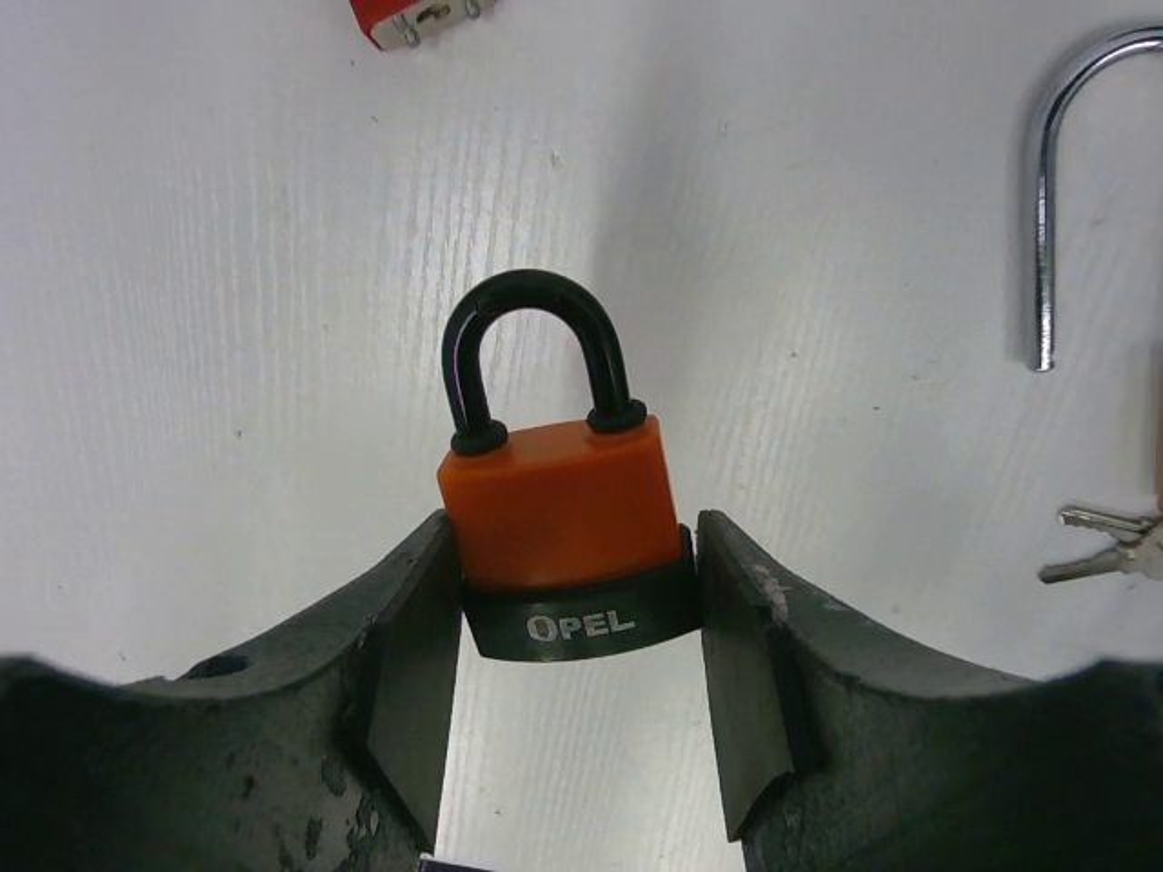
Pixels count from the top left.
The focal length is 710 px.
Input: Give me the width of the padlock at <571, 536>, please. A rough figure will do.
Output: around 4 cm
Input: Give an estimate of the overall length of the padlock at <571, 536>. A rough figure will do.
Output: around 7 cm
Input: Depth reading at the padlock at <571, 536>? A rough figure will do.
Output: around 12 cm
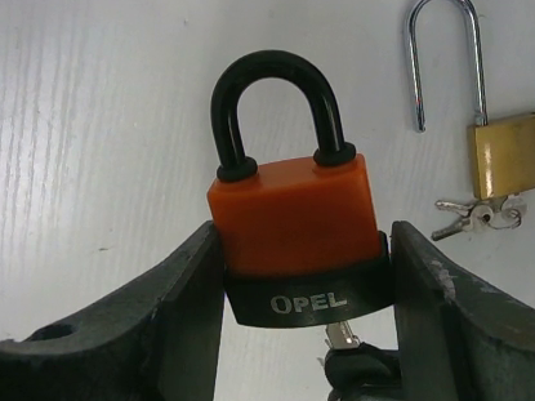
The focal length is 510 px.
Input: Depth reading at the padlock at <302, 240>? A rough figure will do.
Output: around 13 cm
